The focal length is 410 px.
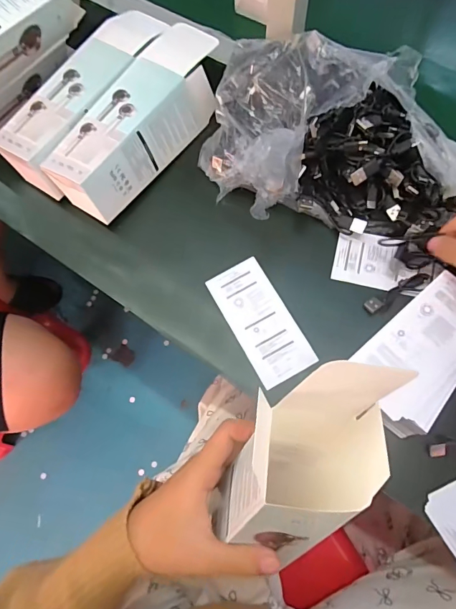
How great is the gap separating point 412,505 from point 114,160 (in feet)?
1.32

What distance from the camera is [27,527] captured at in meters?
1.02

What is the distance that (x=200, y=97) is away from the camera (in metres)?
0.44

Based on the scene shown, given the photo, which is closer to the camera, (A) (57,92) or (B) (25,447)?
(A) (57,92)

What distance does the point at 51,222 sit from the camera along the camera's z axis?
1.427 ft

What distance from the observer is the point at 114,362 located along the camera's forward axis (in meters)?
1.14

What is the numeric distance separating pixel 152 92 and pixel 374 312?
0.31 metres

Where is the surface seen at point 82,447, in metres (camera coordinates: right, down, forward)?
(-0.387, 0.381, 1.081)

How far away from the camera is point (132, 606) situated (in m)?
0.43

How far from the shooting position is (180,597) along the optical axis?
1.408 feet

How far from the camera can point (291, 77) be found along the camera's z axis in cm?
36.7

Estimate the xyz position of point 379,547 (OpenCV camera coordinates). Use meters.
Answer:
(0.228, 0.365, 0.610)

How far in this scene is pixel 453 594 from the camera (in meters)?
0.44

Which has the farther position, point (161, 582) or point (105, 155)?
point (161, 582)

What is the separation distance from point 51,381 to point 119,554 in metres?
0.35

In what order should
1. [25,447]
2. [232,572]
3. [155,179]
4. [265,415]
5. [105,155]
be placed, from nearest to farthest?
[265,415] < [232,572] < [105,155] < [155,179] < [25,447]

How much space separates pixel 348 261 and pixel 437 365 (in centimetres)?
12.8

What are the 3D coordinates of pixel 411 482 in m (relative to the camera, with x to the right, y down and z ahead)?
(0.152, 0.147, 0.336)

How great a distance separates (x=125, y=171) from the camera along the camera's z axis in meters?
0.40

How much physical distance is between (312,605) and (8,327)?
0.54 m

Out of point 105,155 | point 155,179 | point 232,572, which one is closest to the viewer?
point 232,572

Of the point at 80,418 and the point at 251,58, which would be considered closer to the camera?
the point at 251,58

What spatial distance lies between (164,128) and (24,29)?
0.16m
